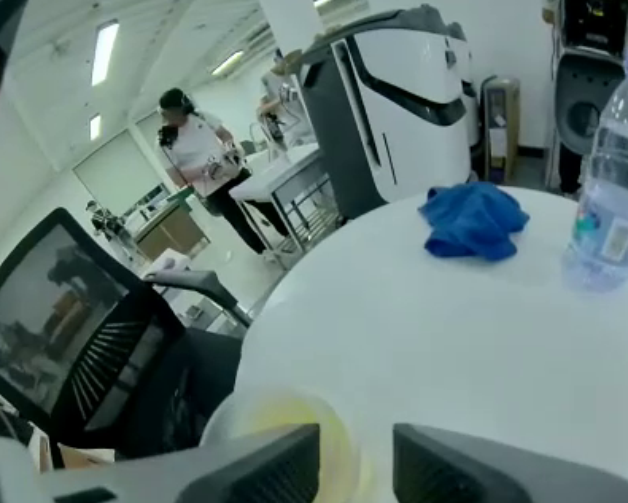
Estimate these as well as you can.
Which is nearer to the camera, would you say: the crumpled blue cloth at pixel (472, 220) or the round white table at pixel (500, 331)?
Pretty sure it's the round white table.
Looking at this photo, what's the depth of point (410, 93)? In cm, please.
Depth: 82.0 centimeters.
depth of point (501, 365)
In cm, please.
Roughly 12.6 centimeters.
point (333, 223) further from lens than point (348, 400)
(yes/no)
yes
how far away is point (358, 172) from the camera in this shot
In cm, please.
Maybe 116.9 centimeters.
what depth is point (291, 182) at
In cm, please.
About 148.1 centimeters from the camera.
Give the depth of point (530, 185) relative to the camera. In cm, please.
Point (530, 185) sits about 123.4 centimeters away.
The round white table at pixel (500, 331) to point (333, 223), how far? In cm, please.
I get 169.7 centimeters.
